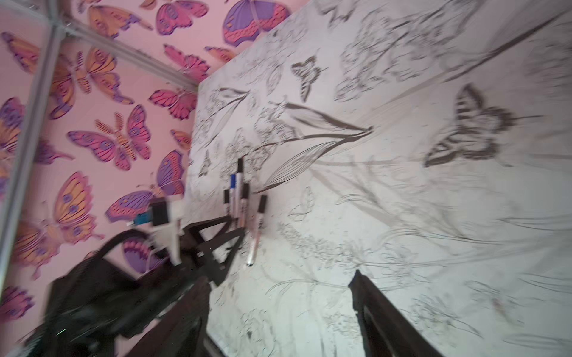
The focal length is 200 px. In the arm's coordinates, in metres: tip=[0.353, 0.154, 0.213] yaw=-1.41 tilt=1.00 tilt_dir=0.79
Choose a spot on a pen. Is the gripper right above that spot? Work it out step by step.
Pen: at (255, 242)
Going straight down, the gripper lands at: (394, 256)
Offset right in the image ≈ -0.261 m
Offset up in the image ≈ 0.011 m
Image right, in the arm's axes = (cos(yaw), sin(yaw)) = (cos(-1.41), sin(-1.41)) = (0.160, -0.987)
Image up, in the arm's axes = (-sin(yaw), cos(yaw)) = (0.987, 0.160)
Move = offset right · image right + offset up · image up = -0.261 · (0.160, -0.987) + 0.011 · (0.987, 0.160) = (-0.031, 0.259) m
Goal = tip + move = (0.353, 0.154) + (-0.031, 0.259) = (0.322, 0.413) m
Distance to move = √((-0.031)² + 0.259²) = 0.261 m
Lined up (within 0.02 m)? 0.261 ≥ 0.02, so no
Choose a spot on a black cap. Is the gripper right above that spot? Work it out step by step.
Black cap: at (263, 197)
Going straight down, the gripper lands at: (394, 256)
Offset right in the image ≈ -0.232 m
Offset up in the image ≈ 0.093 m
Image right, in the arm's axes = (cos(yaw), sin(yaw)) = (cos(-1.41), sin(-1.41)) = (0.160, -0.987)
Image up, in the arm's axes = (-sin(yaw), cos(yaw)) = (0.987, 0.160)
Move = offset right · image right + offset up · image up = -0.232 · (0.160, -0.987) + 0.093 · (0.987, 0.160) = (0.055, 0.244) m
Goal = tip + move = (0.353, 0.154) + (0.055, 0.244) = (0.408, 0.398) m
Distance to move = √(0.055² + 0.244²) = 0.250 m
Lined up (within 0.02 m)? 0.250 ≥ 0.02, so no
